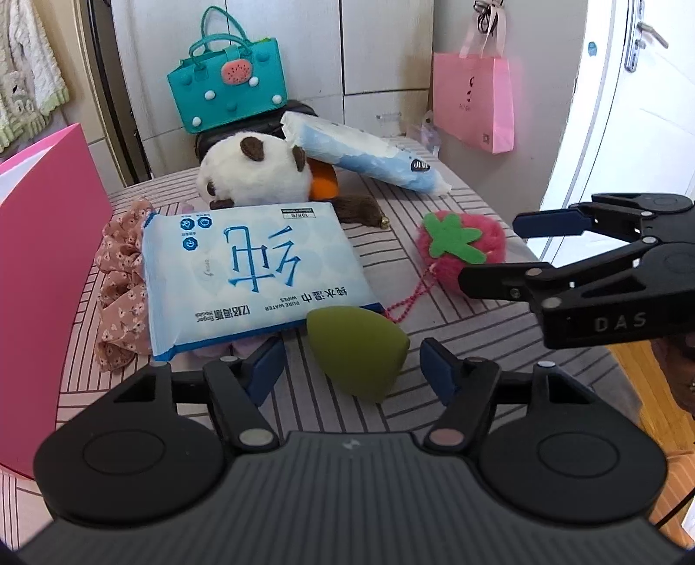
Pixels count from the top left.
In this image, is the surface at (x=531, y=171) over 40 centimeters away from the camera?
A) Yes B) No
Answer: A
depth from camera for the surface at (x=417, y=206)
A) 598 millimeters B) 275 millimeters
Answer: B
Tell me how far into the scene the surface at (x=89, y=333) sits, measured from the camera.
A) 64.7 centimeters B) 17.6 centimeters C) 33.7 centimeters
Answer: B
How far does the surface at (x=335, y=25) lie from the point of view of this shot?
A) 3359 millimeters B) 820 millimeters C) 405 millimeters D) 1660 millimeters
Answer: B
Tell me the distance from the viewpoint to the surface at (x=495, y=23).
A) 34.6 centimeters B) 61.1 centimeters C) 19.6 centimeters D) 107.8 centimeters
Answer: B
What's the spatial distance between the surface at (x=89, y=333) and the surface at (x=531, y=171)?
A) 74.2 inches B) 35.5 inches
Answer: B
